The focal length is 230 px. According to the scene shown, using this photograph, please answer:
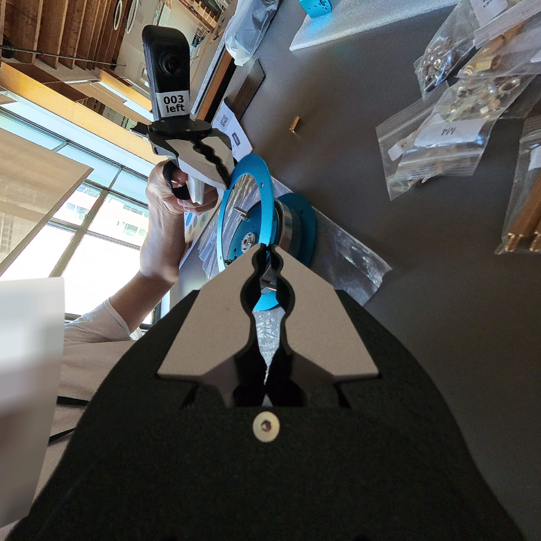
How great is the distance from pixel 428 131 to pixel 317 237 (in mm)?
90

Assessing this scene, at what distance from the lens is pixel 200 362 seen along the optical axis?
0.067 m

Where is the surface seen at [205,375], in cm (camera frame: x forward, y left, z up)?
(6.4, 1.8, -3.0)

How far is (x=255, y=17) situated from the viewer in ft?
1.534

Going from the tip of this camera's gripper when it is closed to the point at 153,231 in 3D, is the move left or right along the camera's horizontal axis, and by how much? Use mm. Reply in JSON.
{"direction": "left", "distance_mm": 215}

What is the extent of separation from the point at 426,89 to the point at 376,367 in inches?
6.82

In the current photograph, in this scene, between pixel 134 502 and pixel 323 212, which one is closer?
pixel 134 502

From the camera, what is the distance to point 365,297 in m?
0.135

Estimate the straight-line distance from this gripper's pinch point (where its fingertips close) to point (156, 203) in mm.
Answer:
294

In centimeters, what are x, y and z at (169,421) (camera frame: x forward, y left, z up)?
(5.0, 2.2, -3.4)

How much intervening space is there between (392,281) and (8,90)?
18.464ft

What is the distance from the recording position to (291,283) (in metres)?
0.100

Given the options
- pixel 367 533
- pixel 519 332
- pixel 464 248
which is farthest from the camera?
pixel 464 248

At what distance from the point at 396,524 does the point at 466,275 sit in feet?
0.325

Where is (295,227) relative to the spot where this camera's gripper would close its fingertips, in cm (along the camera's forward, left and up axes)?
(3.9, -2.2, 2.1)

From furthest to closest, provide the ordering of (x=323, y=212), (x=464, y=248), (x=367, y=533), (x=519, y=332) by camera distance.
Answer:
(x=323, y=212) → (x=464, y=248) → (x=519, y=332) → (x=367, y=533)

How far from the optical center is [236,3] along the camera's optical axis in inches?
42.41

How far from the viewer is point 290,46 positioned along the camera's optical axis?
0.338m

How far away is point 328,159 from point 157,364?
0.201 m

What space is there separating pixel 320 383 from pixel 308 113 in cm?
28.0

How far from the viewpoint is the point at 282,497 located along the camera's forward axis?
40 mm

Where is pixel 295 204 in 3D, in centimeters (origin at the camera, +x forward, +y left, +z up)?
(21.2, -2.4, 6.2)

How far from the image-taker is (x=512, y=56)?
0.336 ft

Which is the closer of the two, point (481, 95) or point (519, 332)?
point (519, 332)

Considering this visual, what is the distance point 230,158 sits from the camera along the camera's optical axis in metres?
0.248

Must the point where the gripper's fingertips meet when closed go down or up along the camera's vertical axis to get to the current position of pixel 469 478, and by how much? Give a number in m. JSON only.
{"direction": "down", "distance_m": 0.057}

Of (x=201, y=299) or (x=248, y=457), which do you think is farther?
(x=201, y=299)
